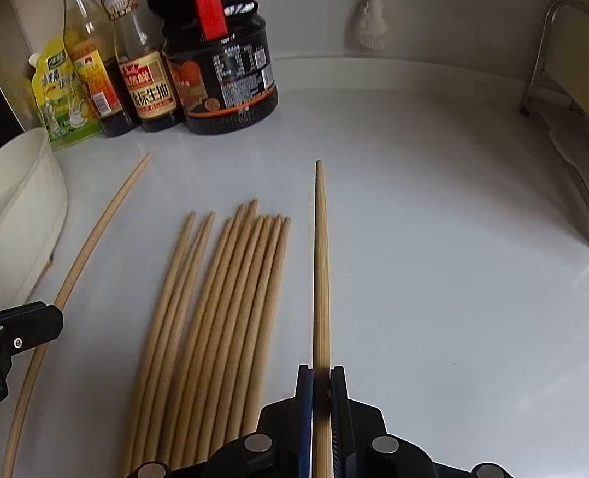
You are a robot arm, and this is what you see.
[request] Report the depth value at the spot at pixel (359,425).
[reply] The camera is 2.9 inches from the spot at pixel (359,425).
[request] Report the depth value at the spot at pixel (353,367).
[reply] The camera is 6.3 inches from the spot at pixel (353,367).
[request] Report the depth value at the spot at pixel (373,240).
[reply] The camera is 8.3 inches from the spot at pixel (373,240).
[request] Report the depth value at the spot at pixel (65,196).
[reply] The camera is 11.1 inches from the spot at pixel (65,196).
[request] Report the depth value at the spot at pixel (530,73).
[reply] The camera is 11.1 inches from the spot at pixel (530,73).
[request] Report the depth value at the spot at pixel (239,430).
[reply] The camera is 5.6 inches from the spot at pixel (239,430).
